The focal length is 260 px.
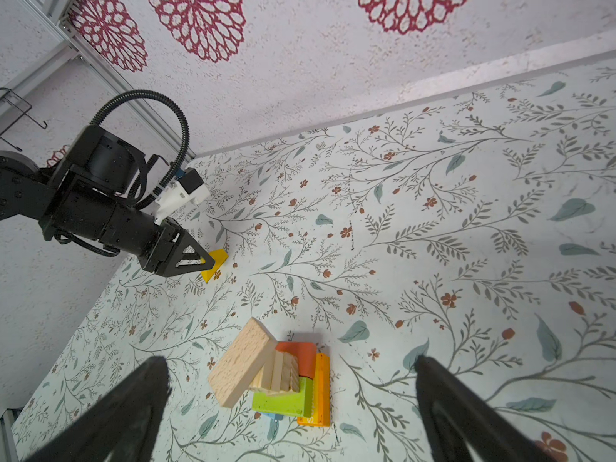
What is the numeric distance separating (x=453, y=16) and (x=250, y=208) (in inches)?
16.38

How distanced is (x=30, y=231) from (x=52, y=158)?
172 mm

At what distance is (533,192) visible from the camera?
272 mm

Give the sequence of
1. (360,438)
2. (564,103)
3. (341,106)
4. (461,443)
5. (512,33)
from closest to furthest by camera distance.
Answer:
(461,443), (360,438), (564,103), (512,33), (341,106)

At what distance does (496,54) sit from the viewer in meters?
0.383

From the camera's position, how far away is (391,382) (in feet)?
0.800

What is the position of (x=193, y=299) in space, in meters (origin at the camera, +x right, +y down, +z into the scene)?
(-0.200, 0.111, 0.438)

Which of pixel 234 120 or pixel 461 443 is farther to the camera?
pixel 234 120

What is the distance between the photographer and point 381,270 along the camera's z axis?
0.305 meters

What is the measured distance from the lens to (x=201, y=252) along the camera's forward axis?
39.2cm

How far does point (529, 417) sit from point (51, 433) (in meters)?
0.682

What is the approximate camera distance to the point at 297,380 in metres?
0.249

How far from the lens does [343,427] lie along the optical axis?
0.796 ft

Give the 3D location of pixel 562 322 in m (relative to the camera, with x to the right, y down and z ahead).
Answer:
(0.196, 0.065, 0.213)

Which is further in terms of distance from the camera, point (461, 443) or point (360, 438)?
point (360, 438)

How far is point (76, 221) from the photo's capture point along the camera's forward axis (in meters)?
0.294

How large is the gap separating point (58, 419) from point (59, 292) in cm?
29.2
